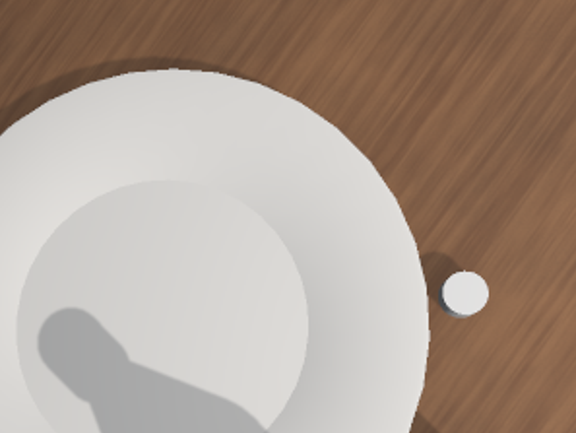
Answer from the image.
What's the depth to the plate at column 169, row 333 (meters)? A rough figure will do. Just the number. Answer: 0.35
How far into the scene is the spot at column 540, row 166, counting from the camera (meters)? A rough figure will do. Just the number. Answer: 0.37
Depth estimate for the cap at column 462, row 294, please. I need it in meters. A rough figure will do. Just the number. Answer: 0.34
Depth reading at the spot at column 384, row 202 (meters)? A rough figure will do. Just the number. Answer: 0.35
